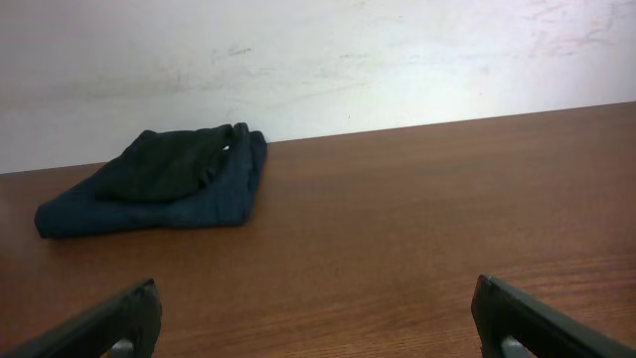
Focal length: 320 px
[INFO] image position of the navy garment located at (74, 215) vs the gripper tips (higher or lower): higher
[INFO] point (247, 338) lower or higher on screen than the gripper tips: lower
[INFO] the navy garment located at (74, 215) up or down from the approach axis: down
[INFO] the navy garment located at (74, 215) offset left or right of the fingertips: left 30.1 cm
